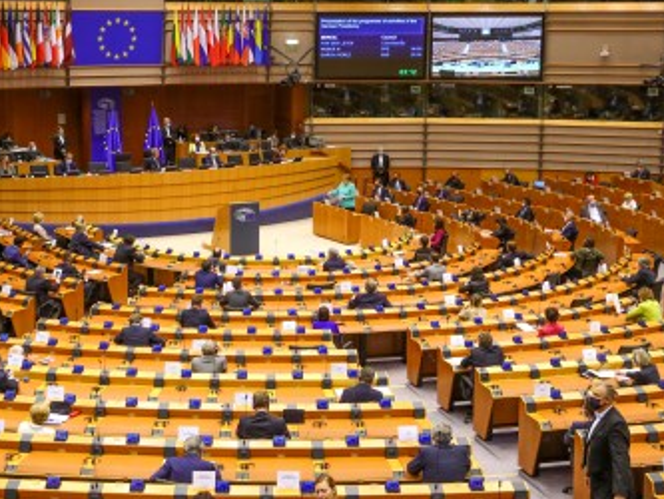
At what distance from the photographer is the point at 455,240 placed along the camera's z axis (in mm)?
27356

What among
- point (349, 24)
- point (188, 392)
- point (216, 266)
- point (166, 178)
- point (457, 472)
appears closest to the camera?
point (457, 472)

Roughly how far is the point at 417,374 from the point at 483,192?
16.1 metres

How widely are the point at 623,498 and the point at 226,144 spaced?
23.5 metres

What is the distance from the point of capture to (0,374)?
13660 millimetres

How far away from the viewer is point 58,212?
29.2m

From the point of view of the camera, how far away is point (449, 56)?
3591 cm

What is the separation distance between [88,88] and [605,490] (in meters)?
26.4

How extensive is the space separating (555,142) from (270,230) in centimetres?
1023

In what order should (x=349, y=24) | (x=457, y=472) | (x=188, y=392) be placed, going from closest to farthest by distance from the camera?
(x=457, y=472)
(x=188, y=392)
(x=349, y=24)

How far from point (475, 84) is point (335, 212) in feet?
29.2

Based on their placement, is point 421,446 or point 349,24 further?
point 349,24

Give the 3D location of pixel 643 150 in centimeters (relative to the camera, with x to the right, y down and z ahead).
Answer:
(915, -290, 3556)

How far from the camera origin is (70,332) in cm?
1729

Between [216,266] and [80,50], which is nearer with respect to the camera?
[216,266]

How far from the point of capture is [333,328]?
57.9 feet

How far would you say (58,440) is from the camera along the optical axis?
11.7 m

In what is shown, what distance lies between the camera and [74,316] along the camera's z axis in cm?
2043

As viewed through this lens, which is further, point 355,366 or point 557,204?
point 557,204

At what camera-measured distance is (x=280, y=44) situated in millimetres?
35386

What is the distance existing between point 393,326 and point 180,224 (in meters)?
13.0

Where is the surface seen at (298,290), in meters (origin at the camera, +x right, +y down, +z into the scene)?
(-0.59, 0.71, 20.68)

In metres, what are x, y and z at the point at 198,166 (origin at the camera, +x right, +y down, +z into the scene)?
(-3.54, -2.19, 31.30)
